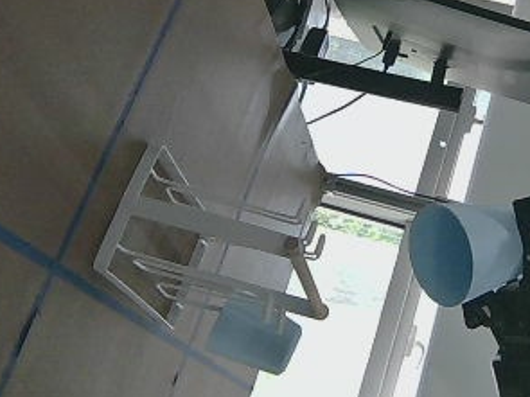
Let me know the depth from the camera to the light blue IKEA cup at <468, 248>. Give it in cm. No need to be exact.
~67 cm

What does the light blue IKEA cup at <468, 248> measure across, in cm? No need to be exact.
~9 cm

